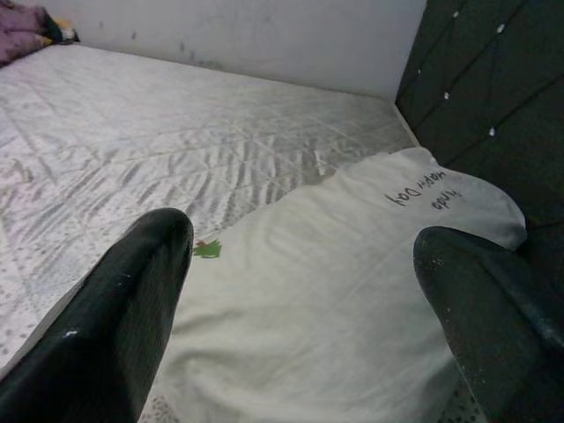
The distance from the camera to the small green scrap at pixel (207, 250) is 43 cm.
Relative to the camera, pixel (322, 117) sits at a depth of 116 cm.
The distance from the camera to pixel (61, 175) is 70 cm.
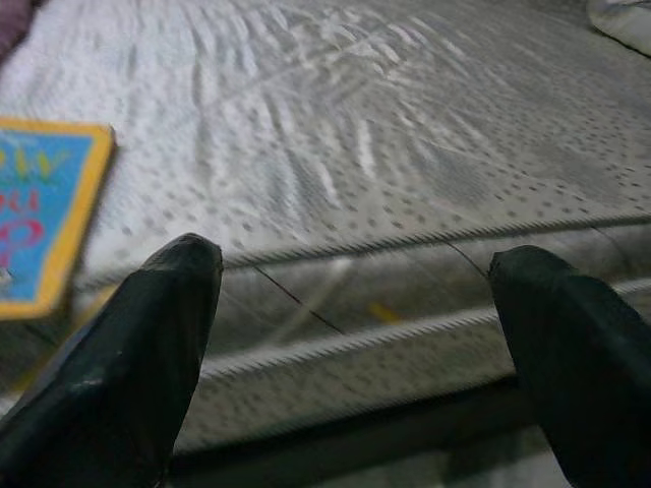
The distance from the camera to the book at pixel (42, 212) is 27 cm.
Relative to the camera, pixel (428, 244) sits at a depth of 31 cm.
The distance from the camera to pixel (608, 100) is 59 cm.
